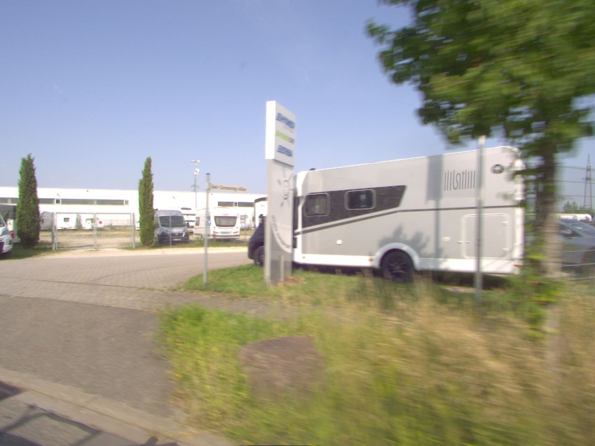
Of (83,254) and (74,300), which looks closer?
(74,300)

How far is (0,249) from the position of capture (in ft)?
46.8

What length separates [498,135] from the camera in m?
2.49

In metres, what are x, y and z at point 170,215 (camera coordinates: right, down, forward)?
(-8.99, -0.51, 25.33)

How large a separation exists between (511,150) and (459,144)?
0.46 meters

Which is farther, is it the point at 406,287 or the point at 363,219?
the point at 363,219

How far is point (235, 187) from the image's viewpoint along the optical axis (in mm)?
8217

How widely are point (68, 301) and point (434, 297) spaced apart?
6798mm

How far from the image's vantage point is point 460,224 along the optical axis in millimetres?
7774

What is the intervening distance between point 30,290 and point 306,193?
6.85m

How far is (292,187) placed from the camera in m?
9.12

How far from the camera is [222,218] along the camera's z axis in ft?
83.7

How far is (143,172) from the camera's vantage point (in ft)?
70.0

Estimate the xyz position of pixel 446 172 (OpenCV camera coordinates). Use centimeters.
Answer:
(313, -101, 791)

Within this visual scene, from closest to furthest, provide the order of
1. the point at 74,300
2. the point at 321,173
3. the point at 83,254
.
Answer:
the point at 74,300 < the point at 321,173 < the point at 83,254

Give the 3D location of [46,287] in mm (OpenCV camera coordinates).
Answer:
(-5810, 1429, 8086)

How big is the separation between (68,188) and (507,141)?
85420 mm

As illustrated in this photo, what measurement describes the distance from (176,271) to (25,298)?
3984mm

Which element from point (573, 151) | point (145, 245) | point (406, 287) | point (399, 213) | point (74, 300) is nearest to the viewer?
point (573, 151)

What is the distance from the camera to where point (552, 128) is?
2.75 meters

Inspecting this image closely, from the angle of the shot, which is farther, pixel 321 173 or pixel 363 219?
pixel 321 173

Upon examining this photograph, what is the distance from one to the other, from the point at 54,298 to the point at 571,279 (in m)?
7.94

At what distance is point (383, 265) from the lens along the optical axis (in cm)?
929
